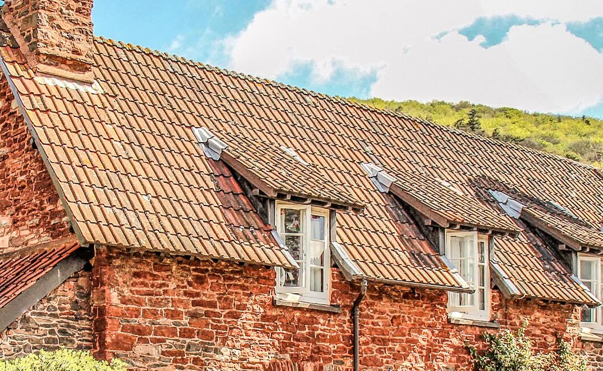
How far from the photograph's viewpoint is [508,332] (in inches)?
844

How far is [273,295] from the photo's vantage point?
60.1 feet

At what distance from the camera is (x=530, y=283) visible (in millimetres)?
21994

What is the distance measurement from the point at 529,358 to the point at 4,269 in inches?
364

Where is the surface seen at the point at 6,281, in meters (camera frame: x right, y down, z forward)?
(-3.97, 1.29, 16.75)

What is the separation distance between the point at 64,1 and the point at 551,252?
1037cm

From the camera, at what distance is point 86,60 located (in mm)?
19918

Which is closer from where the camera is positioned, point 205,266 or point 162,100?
point 205,266

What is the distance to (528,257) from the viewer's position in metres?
23.0

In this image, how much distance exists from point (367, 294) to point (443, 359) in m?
1.96

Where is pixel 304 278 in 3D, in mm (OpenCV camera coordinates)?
(45, 1428, 19013)

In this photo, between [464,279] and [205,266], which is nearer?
[205,266]

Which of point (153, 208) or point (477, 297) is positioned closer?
point (153, 208)

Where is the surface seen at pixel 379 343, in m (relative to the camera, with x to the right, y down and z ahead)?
(1.25, 2.51, 19.62)

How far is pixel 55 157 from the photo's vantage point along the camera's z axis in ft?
57.3

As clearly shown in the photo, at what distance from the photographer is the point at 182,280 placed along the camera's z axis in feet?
56.8

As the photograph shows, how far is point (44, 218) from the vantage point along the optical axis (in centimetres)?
1777

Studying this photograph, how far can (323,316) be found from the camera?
745 inches

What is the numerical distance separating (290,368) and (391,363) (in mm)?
2133

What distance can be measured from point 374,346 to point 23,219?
18.8 ft

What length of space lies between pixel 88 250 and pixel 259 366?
3.09 meters
